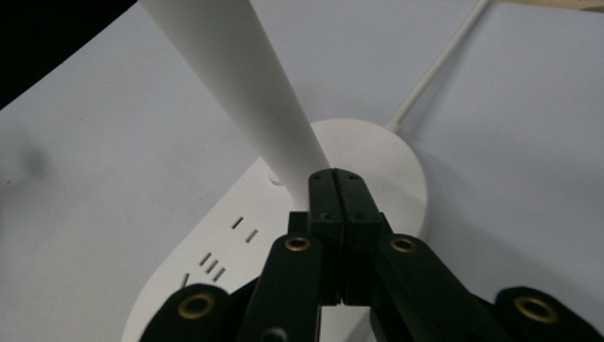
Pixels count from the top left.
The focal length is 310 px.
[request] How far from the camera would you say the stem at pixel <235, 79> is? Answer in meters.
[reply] 0.082 meters
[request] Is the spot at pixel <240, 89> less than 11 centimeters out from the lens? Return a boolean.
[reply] true
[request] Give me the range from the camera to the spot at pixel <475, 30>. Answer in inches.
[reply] 8.5 inches
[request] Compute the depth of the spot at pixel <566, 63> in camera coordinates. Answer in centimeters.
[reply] 17.8 centimeters
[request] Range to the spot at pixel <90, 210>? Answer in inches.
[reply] 10.2 inches
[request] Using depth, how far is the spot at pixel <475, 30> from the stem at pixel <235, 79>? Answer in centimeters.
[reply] 20.6 centimeters
